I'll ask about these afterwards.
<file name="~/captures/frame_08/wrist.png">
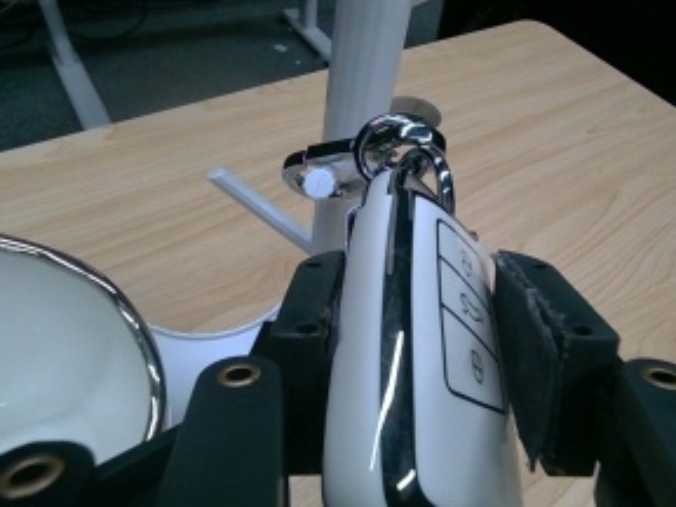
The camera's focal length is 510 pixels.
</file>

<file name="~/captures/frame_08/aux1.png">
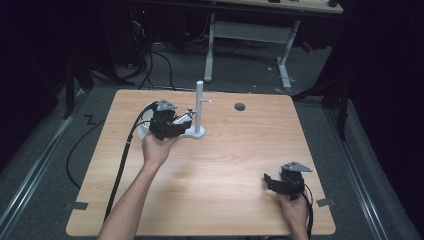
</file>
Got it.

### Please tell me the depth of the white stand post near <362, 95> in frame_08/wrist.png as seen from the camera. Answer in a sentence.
The z-distance from the camera to the white stand post near <362, 95> in frame_08/wrist.png is 14.3 centimetres.

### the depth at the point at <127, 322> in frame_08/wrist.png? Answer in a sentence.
As far as I can tell, the point at <127, 322> in frame_08/wrist.png is 18.5 centimetres from the camera.

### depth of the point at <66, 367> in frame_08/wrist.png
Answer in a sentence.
The camera's distance to the point at <66, 367> in frame_08/wrist.png comes out to 21.7 centimetres.

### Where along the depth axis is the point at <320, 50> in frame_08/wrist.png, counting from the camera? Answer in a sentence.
The point at <320, 50> in frame_08/wrist.png appears at a camera distance of 168.7 centimetres.

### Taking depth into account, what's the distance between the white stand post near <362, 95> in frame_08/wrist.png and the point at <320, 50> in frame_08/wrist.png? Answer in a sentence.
In the real scene, the white stand post near <362, 95> in frame_08/wrist.png and the point at <320, 50> in frame_08/wrist.png are separated by 166.5 centimetres, point to point.

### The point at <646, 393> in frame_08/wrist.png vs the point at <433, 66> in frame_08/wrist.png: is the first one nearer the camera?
yes

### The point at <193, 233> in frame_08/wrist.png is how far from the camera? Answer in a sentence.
The camera is separated from the point at <193, 233> in frame_08/wrist.png by 31.9 centimetres.

